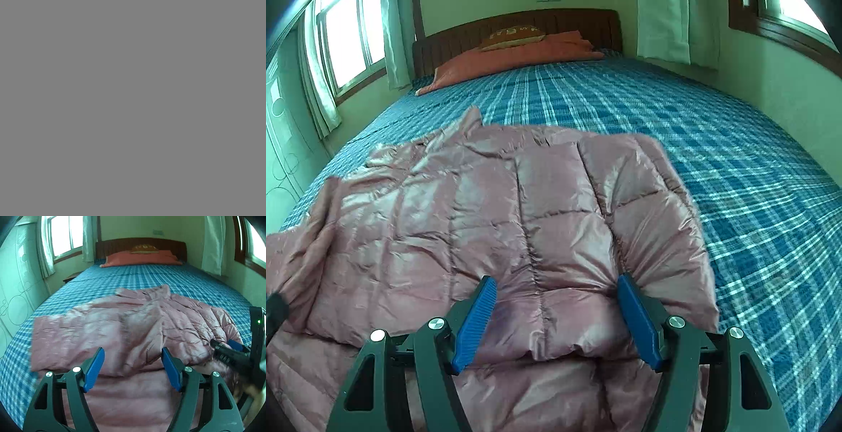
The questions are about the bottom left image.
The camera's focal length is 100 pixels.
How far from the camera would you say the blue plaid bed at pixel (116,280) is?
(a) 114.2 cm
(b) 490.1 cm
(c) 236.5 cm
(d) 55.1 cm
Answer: d
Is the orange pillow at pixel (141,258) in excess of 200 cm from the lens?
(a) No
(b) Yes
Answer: a
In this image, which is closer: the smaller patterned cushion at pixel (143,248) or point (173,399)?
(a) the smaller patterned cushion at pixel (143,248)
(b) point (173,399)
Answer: b
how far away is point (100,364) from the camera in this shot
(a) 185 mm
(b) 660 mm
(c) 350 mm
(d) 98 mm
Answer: d
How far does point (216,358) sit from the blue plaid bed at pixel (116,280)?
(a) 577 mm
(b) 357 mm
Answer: a
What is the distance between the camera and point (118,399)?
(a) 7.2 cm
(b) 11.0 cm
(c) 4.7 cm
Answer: b
